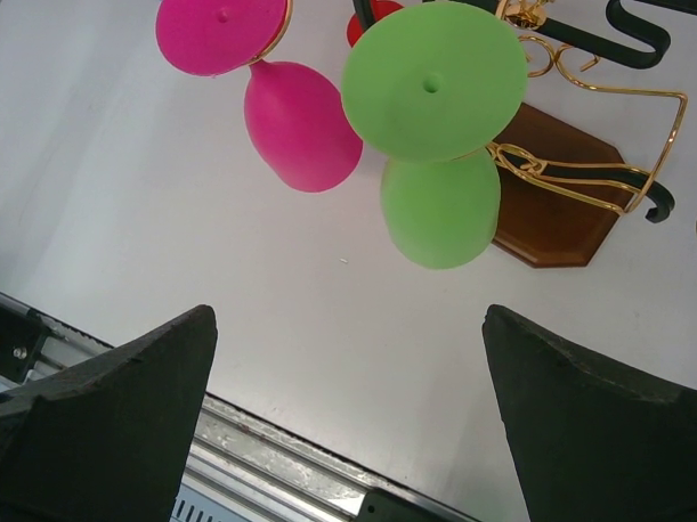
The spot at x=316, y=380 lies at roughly 17 inches from the camera.
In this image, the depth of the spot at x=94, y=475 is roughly 3 inches.
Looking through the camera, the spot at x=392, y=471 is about 16 inches away.
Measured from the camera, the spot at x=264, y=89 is 12 inches away.
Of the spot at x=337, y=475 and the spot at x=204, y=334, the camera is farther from the spot at x=337, y=475.
